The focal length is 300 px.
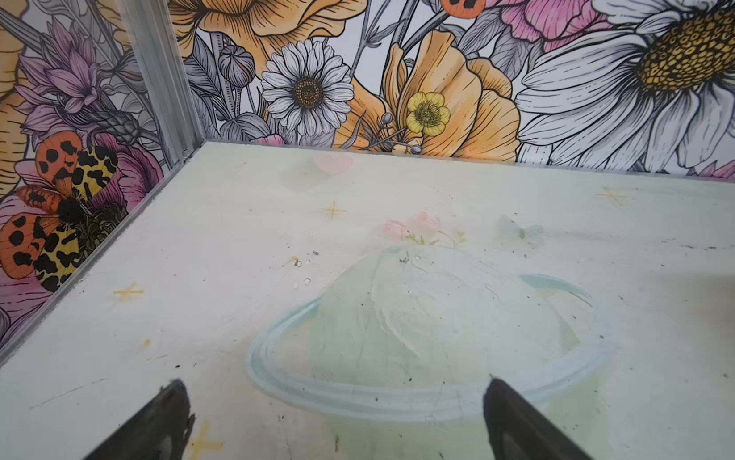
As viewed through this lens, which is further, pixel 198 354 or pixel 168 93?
pixel 168 93

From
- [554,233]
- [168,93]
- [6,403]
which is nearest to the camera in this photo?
[6,403]

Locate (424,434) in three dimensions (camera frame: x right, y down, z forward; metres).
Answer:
(0.033, 0.115, 0.186)

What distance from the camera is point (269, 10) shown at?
360 millimetres

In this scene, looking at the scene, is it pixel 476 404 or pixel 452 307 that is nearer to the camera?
pixel 476 404

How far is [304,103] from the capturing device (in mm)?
427

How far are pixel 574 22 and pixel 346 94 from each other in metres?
0.272

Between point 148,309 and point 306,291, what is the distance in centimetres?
12.6

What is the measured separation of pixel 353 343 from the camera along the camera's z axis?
0.729 ft

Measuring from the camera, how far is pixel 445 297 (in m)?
0.260

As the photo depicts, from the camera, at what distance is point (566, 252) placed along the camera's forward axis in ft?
1.016

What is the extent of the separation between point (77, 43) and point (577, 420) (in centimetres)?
51.8

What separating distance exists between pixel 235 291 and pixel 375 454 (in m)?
0.154

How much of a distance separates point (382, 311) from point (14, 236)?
1.072 feet

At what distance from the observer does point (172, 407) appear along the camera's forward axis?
0.080m

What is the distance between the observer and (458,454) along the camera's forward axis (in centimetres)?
18.0

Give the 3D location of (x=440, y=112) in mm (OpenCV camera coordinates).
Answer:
(98, -152, 427)

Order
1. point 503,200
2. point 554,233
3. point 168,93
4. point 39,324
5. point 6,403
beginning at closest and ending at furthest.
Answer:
point 6,403
point 39,324
point 554,233
point 503,200
point 168,93

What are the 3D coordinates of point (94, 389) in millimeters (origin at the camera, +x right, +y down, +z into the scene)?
(-179, 98, 181)

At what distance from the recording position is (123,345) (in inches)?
8.03

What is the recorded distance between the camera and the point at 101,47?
0.303 m

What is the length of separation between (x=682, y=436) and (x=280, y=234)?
315mm
